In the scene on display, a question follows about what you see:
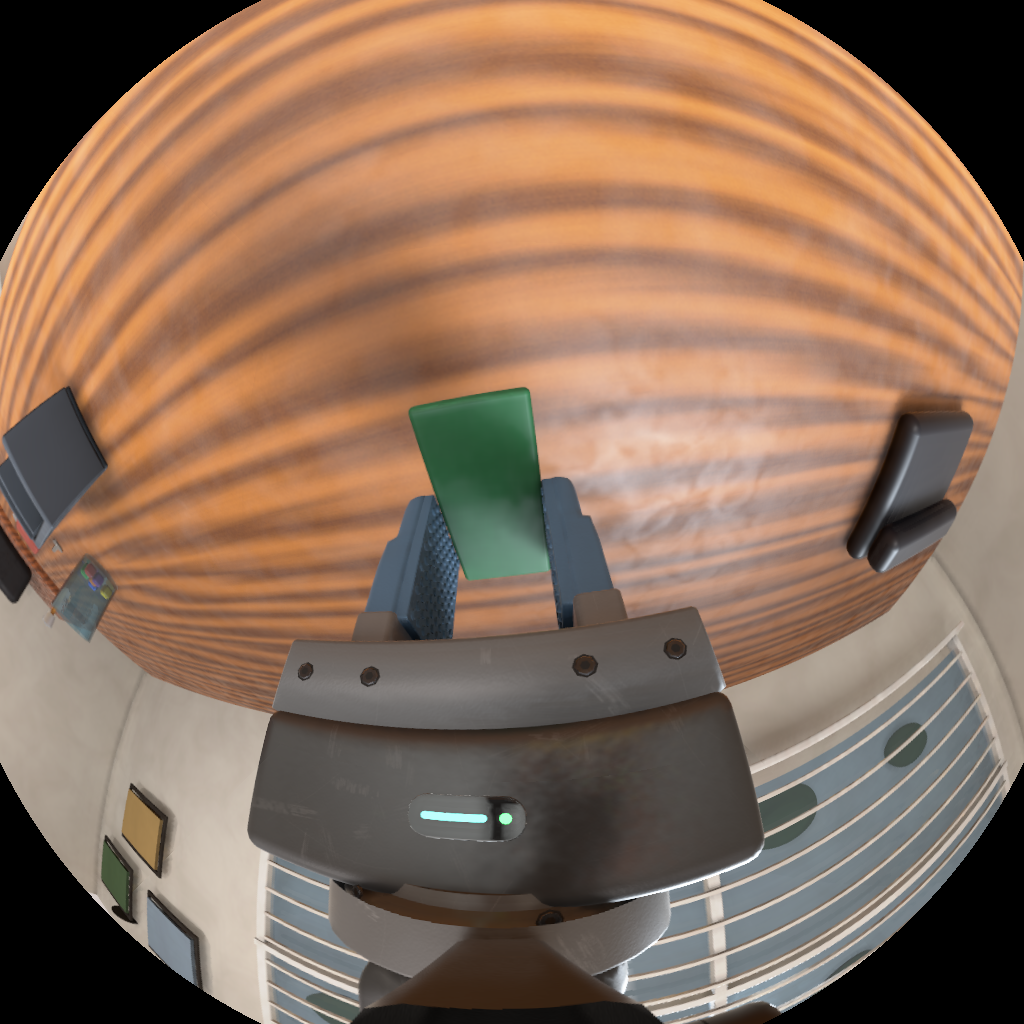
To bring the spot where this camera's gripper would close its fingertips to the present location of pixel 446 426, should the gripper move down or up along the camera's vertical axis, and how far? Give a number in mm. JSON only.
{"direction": "up", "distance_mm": 31}

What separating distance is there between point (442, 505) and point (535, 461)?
3.7cm

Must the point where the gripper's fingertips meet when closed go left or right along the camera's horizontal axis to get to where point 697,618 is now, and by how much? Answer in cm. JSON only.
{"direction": "right", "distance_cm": 4.4}

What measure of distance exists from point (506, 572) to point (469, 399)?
77 millimetres

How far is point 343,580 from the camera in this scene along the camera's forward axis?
0.852 ft

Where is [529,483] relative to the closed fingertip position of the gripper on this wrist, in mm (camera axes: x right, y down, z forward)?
(12, -15, -14)

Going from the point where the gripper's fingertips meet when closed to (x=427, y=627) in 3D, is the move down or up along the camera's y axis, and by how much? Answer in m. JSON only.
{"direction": "down", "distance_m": 0.028}

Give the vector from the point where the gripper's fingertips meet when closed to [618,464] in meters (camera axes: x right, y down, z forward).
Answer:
(0.069, -0.033, 0.065)

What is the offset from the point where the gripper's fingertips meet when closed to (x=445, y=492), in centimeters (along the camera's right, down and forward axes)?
(-1.7, -1.2, -1.3)

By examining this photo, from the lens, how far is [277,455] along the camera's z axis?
7.16 inches

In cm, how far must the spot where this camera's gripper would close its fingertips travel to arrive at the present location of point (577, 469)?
8.6

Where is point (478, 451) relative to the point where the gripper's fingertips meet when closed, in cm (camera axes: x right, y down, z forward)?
(-0.5, -2.4, -2.3)

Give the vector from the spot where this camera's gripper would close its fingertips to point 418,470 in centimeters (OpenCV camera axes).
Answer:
(-4.9, -2.9, 6.4)

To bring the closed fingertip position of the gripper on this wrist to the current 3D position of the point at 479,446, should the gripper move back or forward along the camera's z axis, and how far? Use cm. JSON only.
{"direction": "back", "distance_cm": 2.4}

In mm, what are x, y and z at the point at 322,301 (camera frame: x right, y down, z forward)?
(-93, -103, 128)

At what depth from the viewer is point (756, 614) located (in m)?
0.33

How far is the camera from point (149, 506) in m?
0.20

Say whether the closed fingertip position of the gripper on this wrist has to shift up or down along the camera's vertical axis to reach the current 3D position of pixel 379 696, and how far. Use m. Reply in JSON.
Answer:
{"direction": "down", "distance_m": 0.031}

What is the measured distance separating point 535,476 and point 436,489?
3.4cm

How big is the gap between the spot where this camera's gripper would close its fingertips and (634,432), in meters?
0.10
